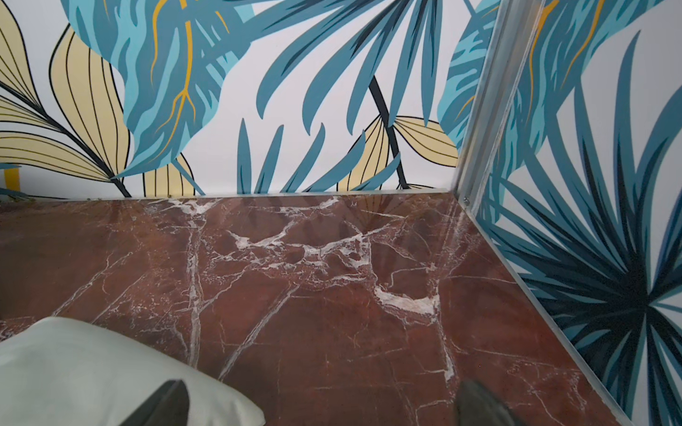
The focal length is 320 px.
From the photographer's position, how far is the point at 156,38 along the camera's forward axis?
0.374m

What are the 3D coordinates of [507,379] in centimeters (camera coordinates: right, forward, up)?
(13.8, 27.3, -13.0)

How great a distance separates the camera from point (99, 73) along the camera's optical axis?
38.2cm

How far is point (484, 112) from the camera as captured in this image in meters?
0.462

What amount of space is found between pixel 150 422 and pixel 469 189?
0.519 m

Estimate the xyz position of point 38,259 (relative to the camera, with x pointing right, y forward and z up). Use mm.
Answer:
(-341, 333, -49)

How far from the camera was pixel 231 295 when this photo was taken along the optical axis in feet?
1.038

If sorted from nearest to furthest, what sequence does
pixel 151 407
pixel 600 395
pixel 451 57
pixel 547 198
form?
pixel 151 407, pixel 600 395, pixel 547 198, pixel 451 57

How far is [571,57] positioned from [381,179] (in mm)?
267

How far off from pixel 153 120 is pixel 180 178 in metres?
0.086

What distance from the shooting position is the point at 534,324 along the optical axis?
0.319m

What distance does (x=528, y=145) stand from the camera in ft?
1.376

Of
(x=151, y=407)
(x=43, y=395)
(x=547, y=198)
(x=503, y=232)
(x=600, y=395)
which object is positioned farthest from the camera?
(x=503, y=232)

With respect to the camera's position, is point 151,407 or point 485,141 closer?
point 151,407

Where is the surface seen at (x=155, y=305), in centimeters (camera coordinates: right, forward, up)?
(-18.4, 30.0, -8.5)

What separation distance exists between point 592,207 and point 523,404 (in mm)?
196

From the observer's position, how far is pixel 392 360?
10.90 inches

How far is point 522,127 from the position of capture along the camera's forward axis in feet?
1.412

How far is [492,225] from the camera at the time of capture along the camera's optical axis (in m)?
0.502

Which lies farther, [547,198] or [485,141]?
[485,141]

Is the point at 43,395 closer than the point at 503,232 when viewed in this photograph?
Yes

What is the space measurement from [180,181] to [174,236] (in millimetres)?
124

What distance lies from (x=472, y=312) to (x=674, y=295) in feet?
0.485
